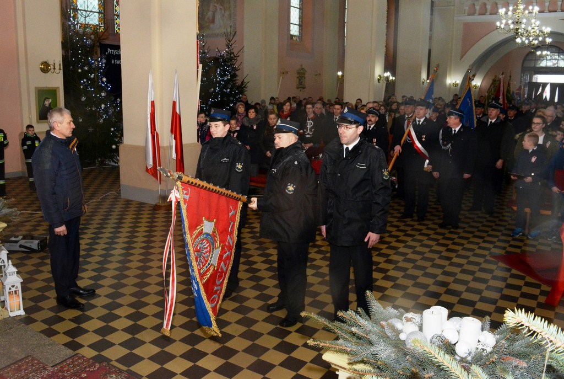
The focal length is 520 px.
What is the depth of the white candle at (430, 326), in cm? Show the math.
Opposite edges: (428, 309), (428, 340)
Actual span ≈ 12.3 cm
Span in the image = 340 − 309 = 31 px
Distance from the camera = focal length × actual span ÷ span in the image = 520 × 12.3 ÷ 31 = 206.3 cm
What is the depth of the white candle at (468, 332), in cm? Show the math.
Opposite edges: (471, 317), (471, 347)
Actual span ≈ 11.3 cm
Span in the image = 347 − 317 = 30 px
Distance from the camera = focal length × actual span ÷ span in the image = 520 × 11.3 ÷ 30 = 195.9 cm
